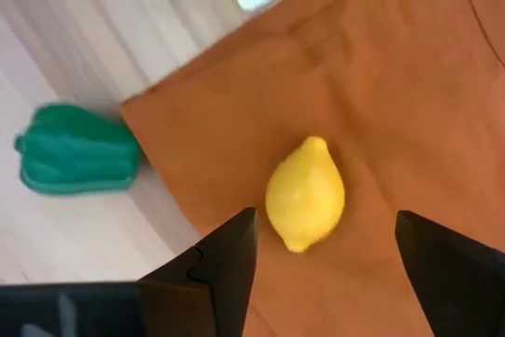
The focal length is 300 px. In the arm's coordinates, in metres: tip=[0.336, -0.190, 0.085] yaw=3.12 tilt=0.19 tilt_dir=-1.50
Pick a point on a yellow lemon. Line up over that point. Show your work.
Yellow lemon: at (305, 206)
Where the gripper would land: (317, 189)
Error right in the picture ≈ -0.007 m
Error up in the picture ≈ -0.009 m
Picture right, in the arm's axes = (cos(yaw), sin(yaw)) = (cos(3.12), sin(3.12)) = (-1.000, 0.022)
Picture up, in the arm's axes = (-sin(yaw), cos(yaw)) = (-0.022, -1.000)
Move = error right * picture right + error up * picture up = -0.007 * (-1.000, 0.022) + (-0.009) * (-0.022, -1.000) = (0.007, 0.009) m
Goal = tip + move = (0.336, -0.190) + (0.007, 0.009) = (0.343, -0.181) m
Length of the move = sqrt(0.007^2 + 0.009^2) = 0.011 m
Lined up already (within 0.02 m)? 0.011 < 0.02, so yes
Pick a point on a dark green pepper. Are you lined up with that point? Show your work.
Dark green pepper: at (79, 161)
Where the gripper would land: (317, 189)
Error right in the picture ≈ -0.122 m
Error up in the picture ≈ 0.015 m
Picture right, in the arm's axes = (cos(yaw), sin(yaw)) = (cos(3.12), sin(3.12)) = (-1.000, 0.022)
Picture up, in the arm's axes = (-sin(yaw), cos(yaw)) = (-0.022, -1.000)
Move = error right * picture right + error up * picture up = -0.122 * (-1.000, 0.022) + 0.015 * (-0.022, -1.000) = (0.122, -0.018) m
Goal = tip + move = (0.336, -0.190) + (0.122, -0.018) = (0.458, -0.208) m
Length of the move = sqrt(0.122^2 + (-0.018)^2) = 0.123 m
Lined up (within 0.02 m)? 0.123 >= 0.02, so no
